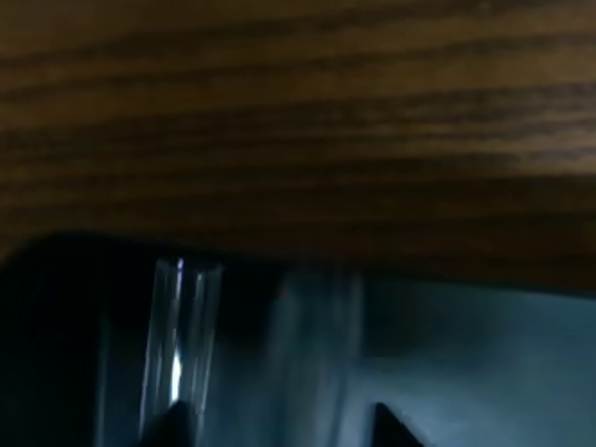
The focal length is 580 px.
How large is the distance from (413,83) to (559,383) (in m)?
0.09

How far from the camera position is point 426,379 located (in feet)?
0.50

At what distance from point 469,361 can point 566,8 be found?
0.09 metres

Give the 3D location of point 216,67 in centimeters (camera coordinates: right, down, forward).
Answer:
(-2.1, -4.1, 15.0)

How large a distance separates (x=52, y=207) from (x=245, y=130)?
0.06m

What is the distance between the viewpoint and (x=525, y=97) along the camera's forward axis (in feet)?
0.48

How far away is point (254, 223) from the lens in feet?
0.50

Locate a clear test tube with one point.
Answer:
(184, 338)

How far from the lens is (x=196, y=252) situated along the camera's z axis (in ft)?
0.50

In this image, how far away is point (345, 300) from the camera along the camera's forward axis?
0.496ft

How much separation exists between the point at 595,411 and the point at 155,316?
4.63 inches

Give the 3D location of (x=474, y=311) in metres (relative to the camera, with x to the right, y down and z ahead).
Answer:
(0.045, 0.023, 0.150)

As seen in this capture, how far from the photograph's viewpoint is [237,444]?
0.517 ft

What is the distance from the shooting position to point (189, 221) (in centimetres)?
15.4

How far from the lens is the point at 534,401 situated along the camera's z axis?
0.15m
